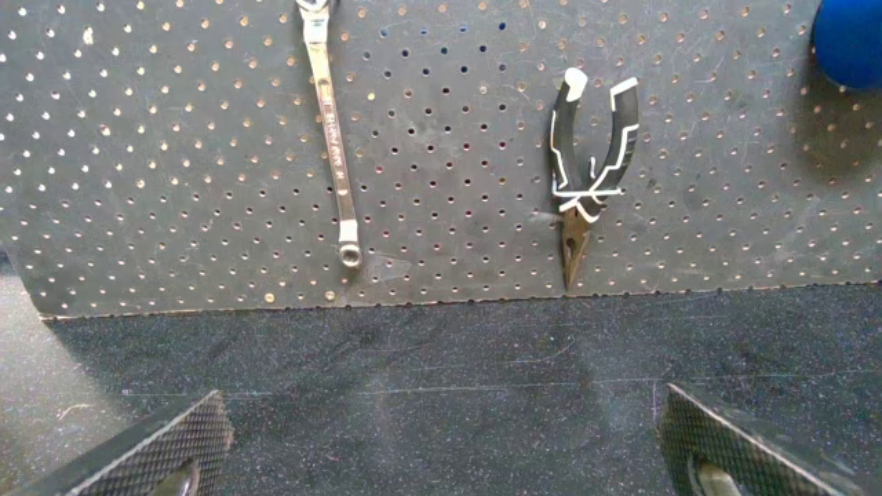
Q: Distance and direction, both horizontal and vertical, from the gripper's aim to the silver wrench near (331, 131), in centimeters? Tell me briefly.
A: Move 8.4 centimetres left and 1.0 centimetres up to align with the silver wrench near (331, 131).
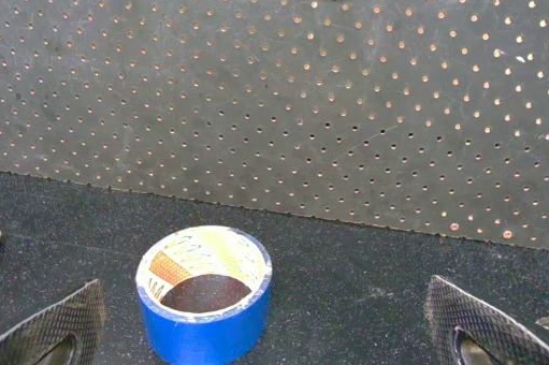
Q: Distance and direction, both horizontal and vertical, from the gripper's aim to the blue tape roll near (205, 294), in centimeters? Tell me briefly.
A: Move 5.0 centimetres left and 14.2 centimetres down to align with the blue tape roll near (205, 294).
